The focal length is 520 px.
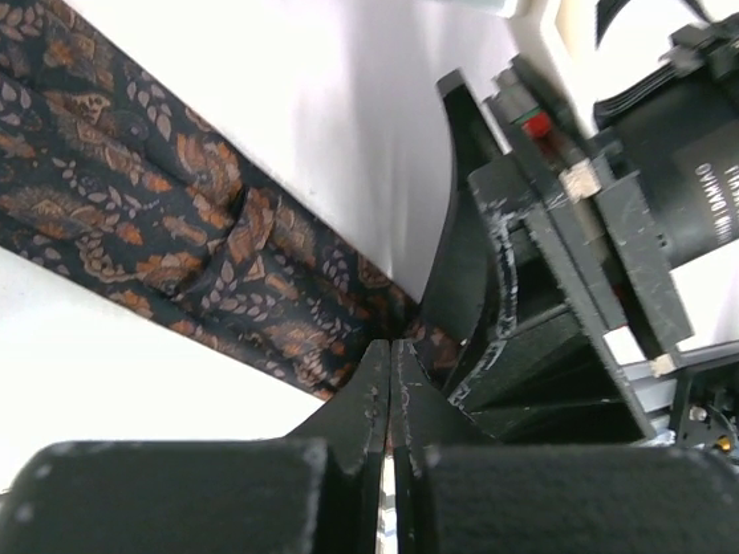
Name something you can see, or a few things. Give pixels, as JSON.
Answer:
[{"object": "tie", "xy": [141, 221]}]

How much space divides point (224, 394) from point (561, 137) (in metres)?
0.14

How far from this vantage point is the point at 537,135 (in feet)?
0.44

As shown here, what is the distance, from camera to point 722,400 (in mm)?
402

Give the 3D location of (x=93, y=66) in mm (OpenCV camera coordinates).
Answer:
(-82, -62, 157)

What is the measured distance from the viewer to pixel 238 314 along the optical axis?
190 mm

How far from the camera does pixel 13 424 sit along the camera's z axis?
0.16m

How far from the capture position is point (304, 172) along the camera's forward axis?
0.20 m

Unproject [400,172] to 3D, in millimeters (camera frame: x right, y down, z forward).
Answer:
(13, -44, 219)

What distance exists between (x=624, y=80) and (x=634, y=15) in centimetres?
3.5

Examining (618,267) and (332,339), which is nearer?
(618,267)

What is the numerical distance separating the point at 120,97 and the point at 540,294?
141 mm

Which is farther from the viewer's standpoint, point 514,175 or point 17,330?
point 17,330

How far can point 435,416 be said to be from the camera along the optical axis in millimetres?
89

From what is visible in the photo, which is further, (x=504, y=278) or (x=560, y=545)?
(x=504, y=278)

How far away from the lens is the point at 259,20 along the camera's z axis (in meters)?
0.18

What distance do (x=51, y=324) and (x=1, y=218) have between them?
0.03m

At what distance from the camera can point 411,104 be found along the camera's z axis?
217 mm
